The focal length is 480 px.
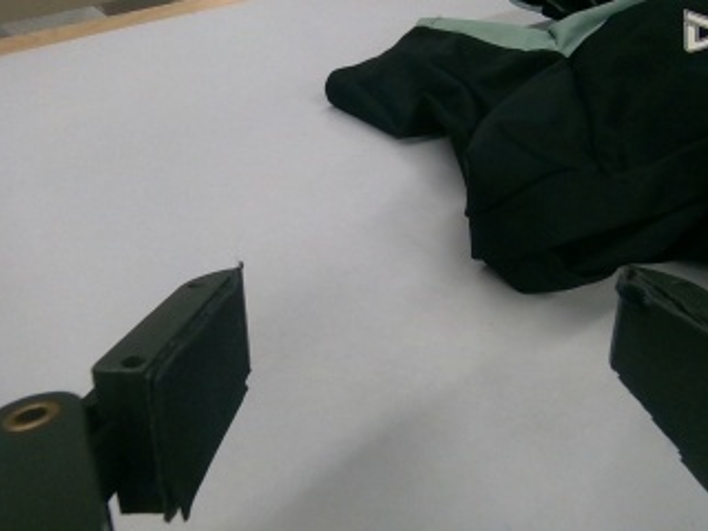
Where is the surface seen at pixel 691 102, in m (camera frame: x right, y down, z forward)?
(0.122, -0.059, 0.165)

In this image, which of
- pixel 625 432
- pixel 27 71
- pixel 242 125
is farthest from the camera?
pixel 27 71

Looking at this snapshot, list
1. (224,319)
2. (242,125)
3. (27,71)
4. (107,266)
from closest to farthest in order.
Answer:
1. (224,319)
2. (107,266)
3. (242,125)
4. (27,71)

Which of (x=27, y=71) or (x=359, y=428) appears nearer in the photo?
(x=359, y=428)

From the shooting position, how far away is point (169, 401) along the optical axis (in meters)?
0.068

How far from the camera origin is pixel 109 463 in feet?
0.210

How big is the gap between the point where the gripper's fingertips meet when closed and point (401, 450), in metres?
0.053

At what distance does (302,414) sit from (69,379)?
0.255 feet

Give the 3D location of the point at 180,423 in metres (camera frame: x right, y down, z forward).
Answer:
(-0.025, 0.023, 0.072)

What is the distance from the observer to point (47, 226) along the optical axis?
0.212m

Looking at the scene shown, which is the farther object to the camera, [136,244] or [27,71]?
[27,71]

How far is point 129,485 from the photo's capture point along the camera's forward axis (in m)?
0.068

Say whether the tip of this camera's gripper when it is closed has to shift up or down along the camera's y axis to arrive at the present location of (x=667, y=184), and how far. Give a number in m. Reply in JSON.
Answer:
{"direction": "up", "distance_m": 0.035}

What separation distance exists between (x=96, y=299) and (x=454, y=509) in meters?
0.145

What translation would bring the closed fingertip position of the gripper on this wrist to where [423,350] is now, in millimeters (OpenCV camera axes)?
(8, 21, 49)

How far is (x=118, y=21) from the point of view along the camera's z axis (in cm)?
41.8

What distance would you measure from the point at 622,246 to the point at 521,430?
0.244ft

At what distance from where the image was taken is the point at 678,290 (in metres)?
0.079

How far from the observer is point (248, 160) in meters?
0.240

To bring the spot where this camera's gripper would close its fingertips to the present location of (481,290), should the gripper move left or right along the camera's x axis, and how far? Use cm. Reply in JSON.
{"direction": "right", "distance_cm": 3.2}

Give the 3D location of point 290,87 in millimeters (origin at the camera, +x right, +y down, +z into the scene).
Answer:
(-37, -107, 290)

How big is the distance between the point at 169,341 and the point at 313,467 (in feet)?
0.270

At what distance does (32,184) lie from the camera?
23.2 cm

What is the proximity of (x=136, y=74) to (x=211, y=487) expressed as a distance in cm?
26.8

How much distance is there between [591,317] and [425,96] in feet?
0.453

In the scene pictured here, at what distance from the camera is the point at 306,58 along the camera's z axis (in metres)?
0.316

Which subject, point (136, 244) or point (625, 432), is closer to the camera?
point (625, 432)
